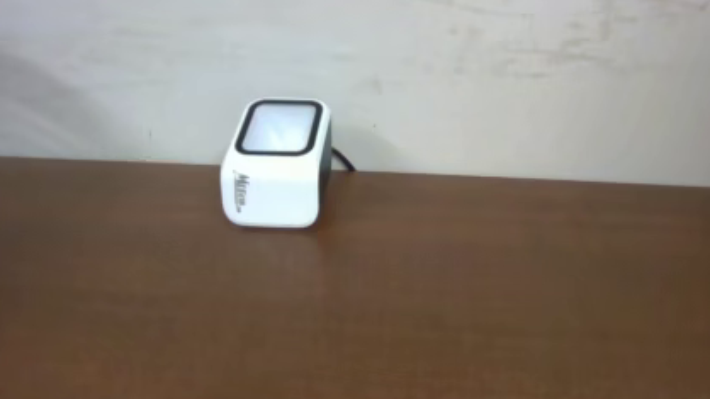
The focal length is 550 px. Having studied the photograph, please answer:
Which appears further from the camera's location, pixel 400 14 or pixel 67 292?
pixel 400 14

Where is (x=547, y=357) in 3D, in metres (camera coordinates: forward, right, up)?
(0.347, 0.127, -0.103)

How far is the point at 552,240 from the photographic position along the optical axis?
1.583ft

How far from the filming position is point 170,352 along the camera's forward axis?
0.368 metres

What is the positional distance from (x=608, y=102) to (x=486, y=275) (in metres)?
0.264

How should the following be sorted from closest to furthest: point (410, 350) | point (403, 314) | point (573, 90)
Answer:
point (410, 350), point (403, 314), point (573, 90)

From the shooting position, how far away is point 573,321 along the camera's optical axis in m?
0.378

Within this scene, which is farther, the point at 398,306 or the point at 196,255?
the point at 196,255

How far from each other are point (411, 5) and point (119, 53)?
0.328m

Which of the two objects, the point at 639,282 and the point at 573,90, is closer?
the point at 639,282

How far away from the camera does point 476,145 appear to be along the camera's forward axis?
2.006 ft

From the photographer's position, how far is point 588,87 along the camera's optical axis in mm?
563

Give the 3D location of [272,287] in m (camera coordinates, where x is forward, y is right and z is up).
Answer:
(0.431, -0.063, -0.069)

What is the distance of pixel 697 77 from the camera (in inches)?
21.19

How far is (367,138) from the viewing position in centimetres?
63.1

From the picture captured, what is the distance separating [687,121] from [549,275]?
0.272 m

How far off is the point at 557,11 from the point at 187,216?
0.413m

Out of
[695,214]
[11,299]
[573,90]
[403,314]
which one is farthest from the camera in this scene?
[573,90]

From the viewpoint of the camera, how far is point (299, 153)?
1.685 ft

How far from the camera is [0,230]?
1.756 feet

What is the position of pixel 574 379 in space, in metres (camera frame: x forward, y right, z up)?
(0.328, 0.138, -0.112)

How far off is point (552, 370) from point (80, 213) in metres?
0.464

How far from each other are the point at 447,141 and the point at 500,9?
147 millimetres
